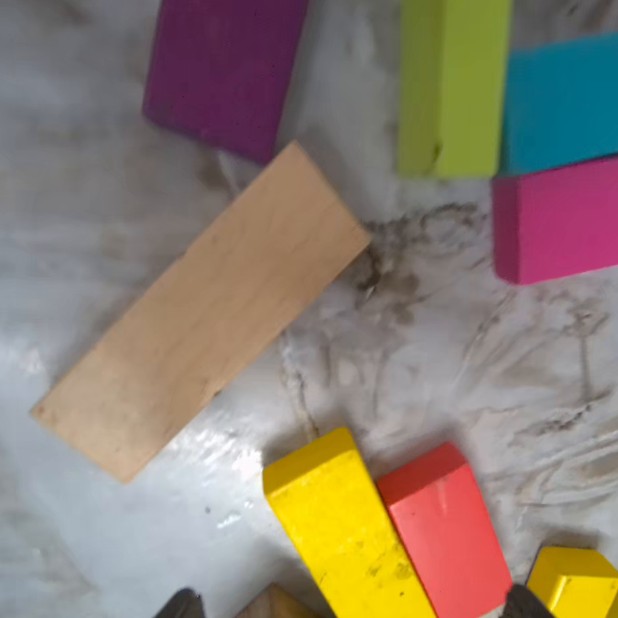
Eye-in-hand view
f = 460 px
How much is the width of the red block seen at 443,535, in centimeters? 2.9 centimeters
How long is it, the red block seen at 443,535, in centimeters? 6.1 centimeters
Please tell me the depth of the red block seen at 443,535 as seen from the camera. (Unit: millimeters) 150 millimeters
